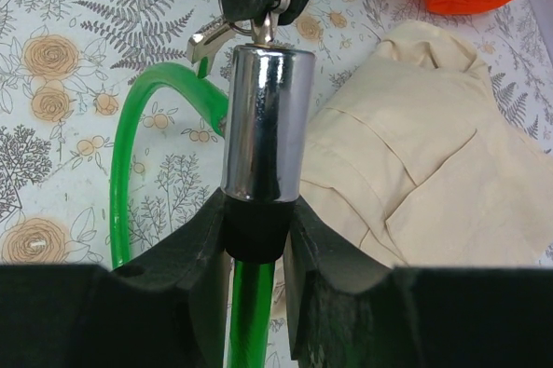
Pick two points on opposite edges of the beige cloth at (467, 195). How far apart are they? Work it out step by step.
Physical size: about 23.8 cm
Endpoints: (344, 86), (537, 258)
Size in pixels = sqrt((537 - 344)^2 + (258 - 86)^2) = 259 px
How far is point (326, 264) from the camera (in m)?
0.079
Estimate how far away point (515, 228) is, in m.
0.350
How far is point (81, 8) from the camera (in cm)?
33.6
